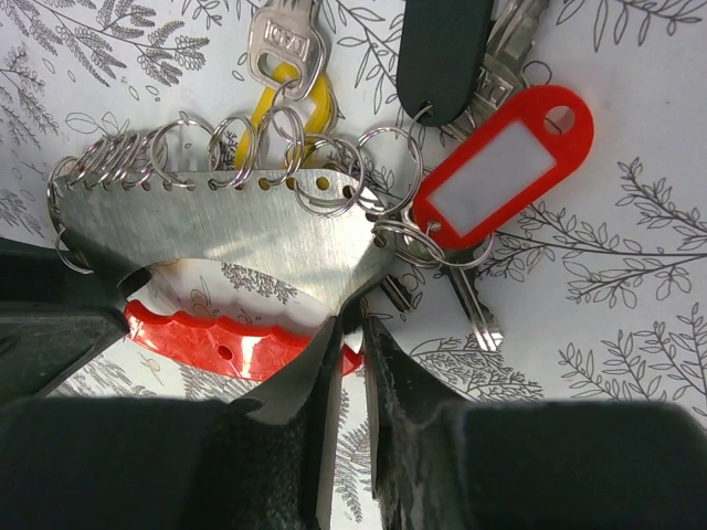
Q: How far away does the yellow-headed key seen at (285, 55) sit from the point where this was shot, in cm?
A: approx. 12.4 centimeters
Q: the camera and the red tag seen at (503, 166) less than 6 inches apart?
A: yep
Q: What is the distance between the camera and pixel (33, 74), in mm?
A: approx. 178 millimeters
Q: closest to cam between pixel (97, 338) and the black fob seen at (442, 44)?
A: the black fob seen at (442, 44)
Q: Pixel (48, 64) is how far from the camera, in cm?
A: approx. 17.2 centimeters
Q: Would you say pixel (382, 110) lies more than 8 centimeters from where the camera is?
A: yep
